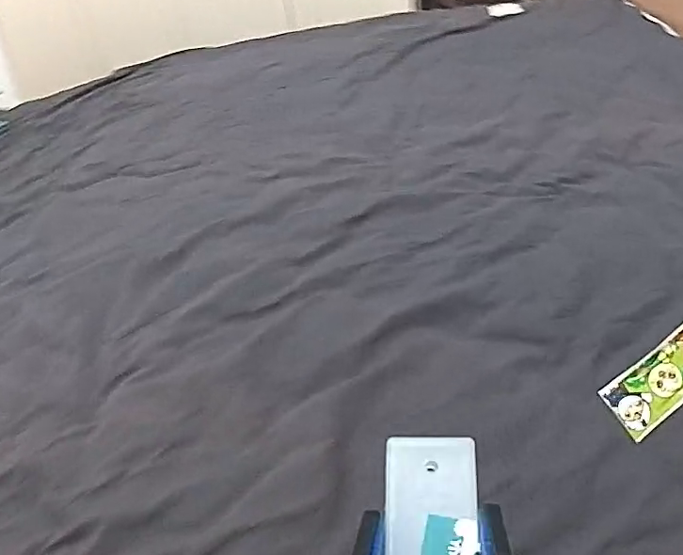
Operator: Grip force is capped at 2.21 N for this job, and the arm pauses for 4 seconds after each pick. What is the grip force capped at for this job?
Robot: The grip force is capped at 2.21 N.
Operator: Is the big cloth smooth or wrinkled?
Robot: The cloth is wrinkled, with creases running across it.
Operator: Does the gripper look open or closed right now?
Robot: It's hard to tell.
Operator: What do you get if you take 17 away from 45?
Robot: Twenty-eight
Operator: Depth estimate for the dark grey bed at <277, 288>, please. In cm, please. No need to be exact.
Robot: 48cm.
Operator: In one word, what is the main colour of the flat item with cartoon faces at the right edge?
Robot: Green
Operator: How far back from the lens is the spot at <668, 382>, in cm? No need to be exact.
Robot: 15cm.
